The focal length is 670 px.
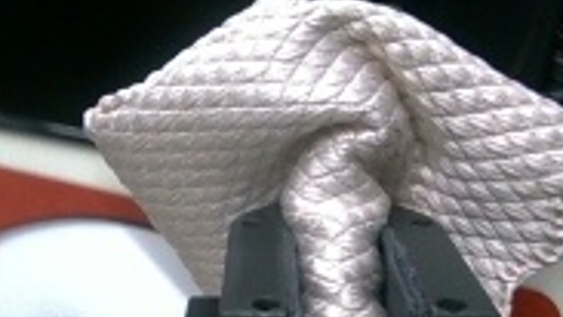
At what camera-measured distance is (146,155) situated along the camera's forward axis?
0.097 metres

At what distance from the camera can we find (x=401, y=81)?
0.092 m

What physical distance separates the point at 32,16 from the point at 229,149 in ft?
4.352

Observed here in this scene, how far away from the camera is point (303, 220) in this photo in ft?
0.305

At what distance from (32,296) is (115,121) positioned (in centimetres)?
6.7

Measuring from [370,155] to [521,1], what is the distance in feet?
4.703

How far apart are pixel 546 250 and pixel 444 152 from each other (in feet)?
0.064

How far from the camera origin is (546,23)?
143.2 cm

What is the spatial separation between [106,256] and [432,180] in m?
0.071

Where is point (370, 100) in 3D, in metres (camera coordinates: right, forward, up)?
(0.012, 0.090, 0.007)

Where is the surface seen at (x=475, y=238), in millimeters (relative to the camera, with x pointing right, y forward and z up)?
(27, 95, -12)

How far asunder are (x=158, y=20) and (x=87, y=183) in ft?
4.631

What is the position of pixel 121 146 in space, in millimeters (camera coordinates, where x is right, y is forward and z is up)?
(-23, 97, 2)

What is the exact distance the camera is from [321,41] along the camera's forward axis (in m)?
0.091

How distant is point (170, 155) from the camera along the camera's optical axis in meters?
0.096

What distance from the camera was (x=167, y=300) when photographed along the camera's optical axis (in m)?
0.129

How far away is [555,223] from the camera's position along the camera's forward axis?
0.091 m

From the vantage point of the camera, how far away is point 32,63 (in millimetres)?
1344
